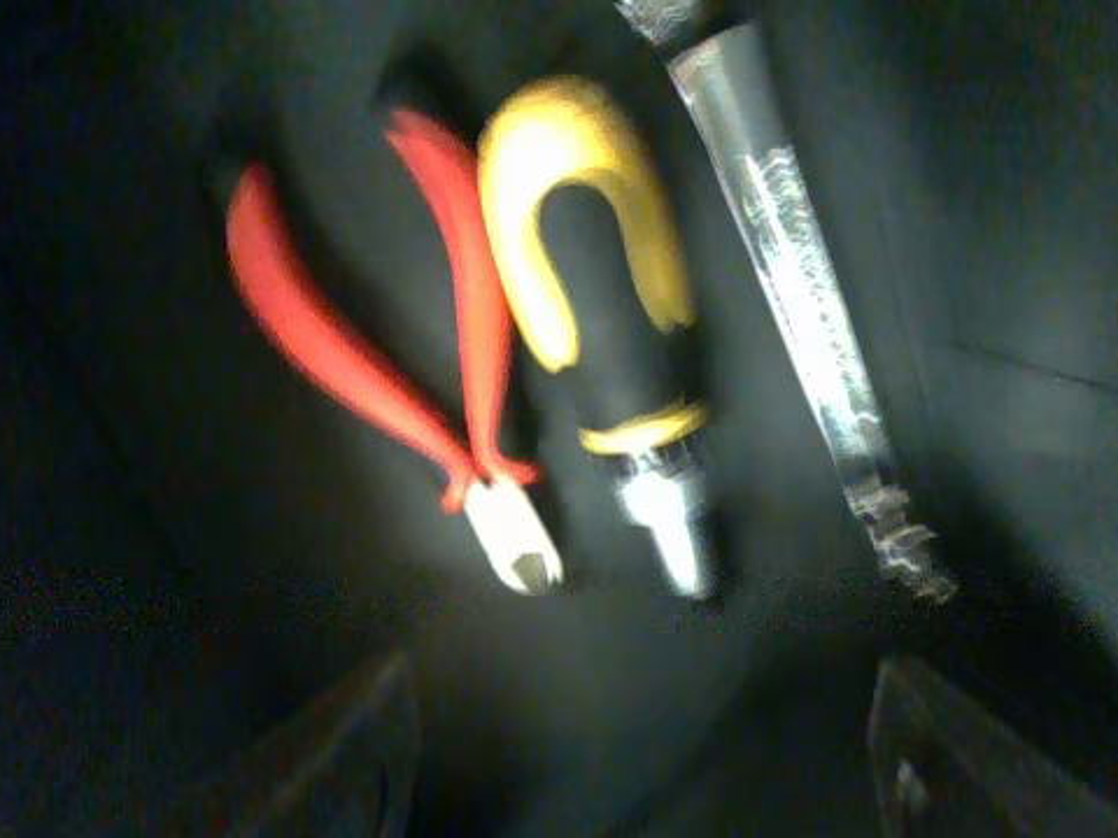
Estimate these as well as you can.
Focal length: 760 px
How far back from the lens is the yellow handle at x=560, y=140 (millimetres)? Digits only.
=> 130
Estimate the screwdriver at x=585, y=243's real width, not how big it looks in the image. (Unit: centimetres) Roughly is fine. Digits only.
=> 3
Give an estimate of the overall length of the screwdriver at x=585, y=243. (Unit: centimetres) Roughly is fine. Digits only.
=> 11
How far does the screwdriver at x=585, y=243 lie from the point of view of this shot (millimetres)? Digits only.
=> 135
